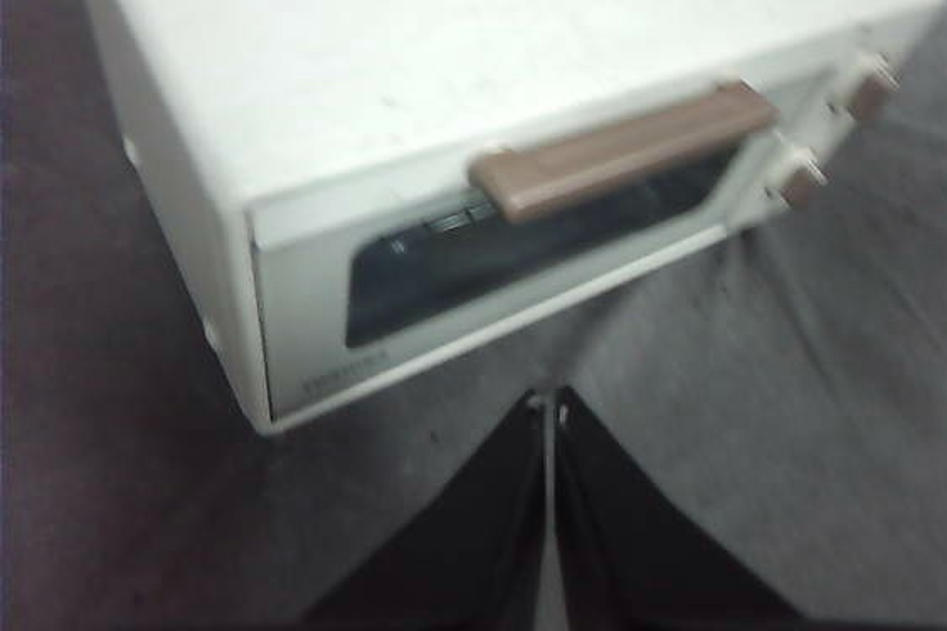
how far forward along the gripper's axis is the handle near (532,184) relative to the finger tips
Answer in meters. No need to be exact.
0.14 m
Verify: TCP axis passes within 0.02 m of the handle near (532,184).
yes
